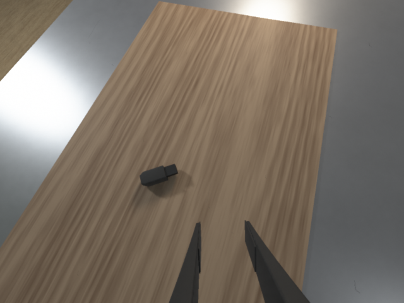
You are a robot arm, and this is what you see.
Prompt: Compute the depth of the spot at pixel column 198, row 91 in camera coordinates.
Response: approximately 33.5cm

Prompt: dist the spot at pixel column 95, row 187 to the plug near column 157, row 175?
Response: approximately 9.6cm

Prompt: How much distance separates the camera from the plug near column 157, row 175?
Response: approximately 26.6cm

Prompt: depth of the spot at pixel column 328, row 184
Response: approximately 26.6cm

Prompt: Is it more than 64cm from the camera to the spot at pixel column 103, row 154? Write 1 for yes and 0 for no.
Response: 0

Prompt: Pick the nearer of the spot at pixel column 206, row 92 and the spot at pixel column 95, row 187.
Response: the spot at pixel column 95, row 187

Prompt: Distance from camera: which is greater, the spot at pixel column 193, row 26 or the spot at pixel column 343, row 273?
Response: the spot at pixel column 193, row 26

